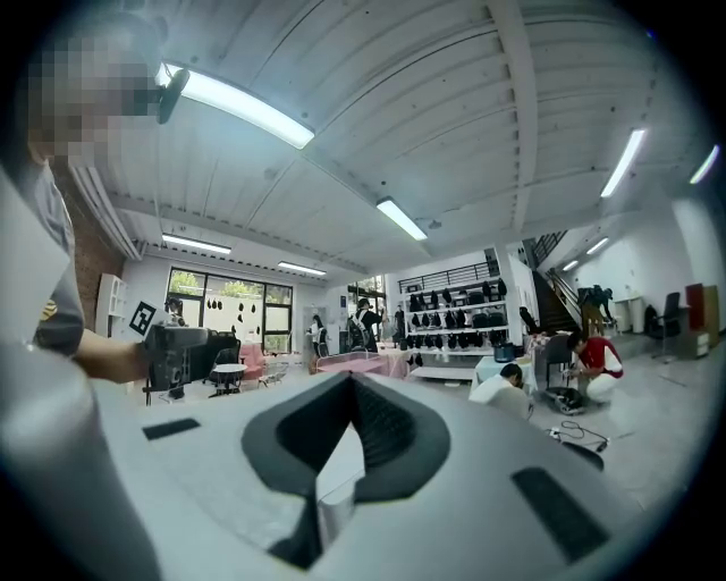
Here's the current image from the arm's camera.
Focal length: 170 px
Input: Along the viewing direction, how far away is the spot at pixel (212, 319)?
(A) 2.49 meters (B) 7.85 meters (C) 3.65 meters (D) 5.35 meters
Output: C
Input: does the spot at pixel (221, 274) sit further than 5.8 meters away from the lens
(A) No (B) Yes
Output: A
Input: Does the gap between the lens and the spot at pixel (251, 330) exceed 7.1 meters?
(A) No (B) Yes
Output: A
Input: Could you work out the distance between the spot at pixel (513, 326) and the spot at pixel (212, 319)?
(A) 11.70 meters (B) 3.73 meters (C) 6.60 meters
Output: C
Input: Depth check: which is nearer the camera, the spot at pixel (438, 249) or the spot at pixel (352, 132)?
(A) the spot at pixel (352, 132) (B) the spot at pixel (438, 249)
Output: A
